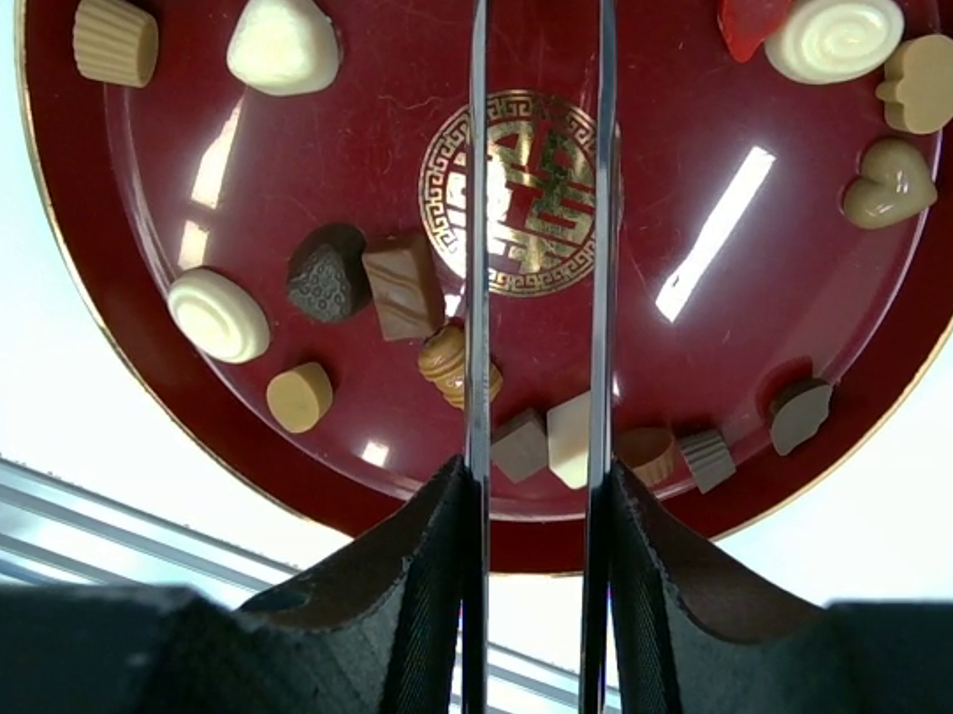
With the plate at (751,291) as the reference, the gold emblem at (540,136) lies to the left in the picture.
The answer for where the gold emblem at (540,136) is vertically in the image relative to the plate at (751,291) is up.
